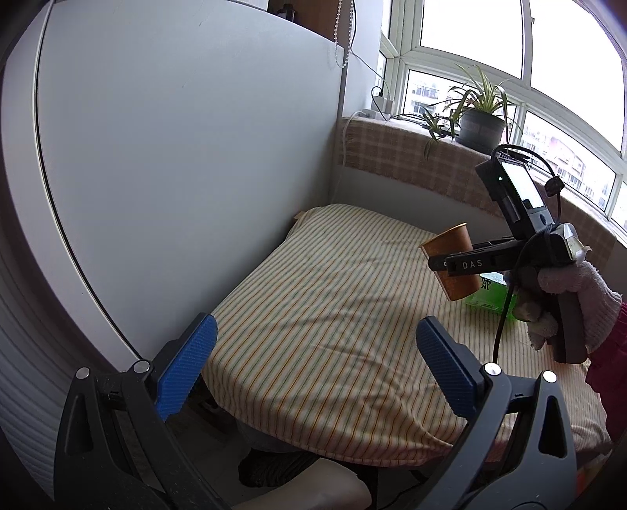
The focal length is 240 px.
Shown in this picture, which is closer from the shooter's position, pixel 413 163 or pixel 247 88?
pixel 247 88

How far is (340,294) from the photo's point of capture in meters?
0.321

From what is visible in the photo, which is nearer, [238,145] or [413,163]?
[238,145]

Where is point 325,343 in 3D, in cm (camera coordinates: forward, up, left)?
(25.4, -10.5, -1.3)

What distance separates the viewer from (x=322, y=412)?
0.629ft

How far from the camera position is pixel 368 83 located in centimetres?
62.0

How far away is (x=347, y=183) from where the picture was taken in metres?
0.640

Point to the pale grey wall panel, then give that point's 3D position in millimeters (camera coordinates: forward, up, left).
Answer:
(188, 165), at (255, 102, 154)

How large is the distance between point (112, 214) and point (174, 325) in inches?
7.83

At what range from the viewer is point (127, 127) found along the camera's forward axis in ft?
0.529

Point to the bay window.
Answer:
[470, 43]

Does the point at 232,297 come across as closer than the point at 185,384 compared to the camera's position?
No

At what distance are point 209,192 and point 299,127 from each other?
24.2cm

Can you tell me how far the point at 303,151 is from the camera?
1.587 feet

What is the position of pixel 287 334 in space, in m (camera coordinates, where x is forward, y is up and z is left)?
(0.262, -0.096, 0.031)

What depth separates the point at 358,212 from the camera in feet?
1.733

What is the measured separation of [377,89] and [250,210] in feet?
2.023

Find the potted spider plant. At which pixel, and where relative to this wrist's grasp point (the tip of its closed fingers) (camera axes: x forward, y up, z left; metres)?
[481, 118], offset (0.324, 0.379, -0.441)

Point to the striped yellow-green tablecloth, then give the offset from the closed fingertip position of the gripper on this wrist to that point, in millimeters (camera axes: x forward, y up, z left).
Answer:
(333, 314), offset (158, -45, -24)

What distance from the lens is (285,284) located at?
32.9 cm

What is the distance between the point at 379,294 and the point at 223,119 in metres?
0.321
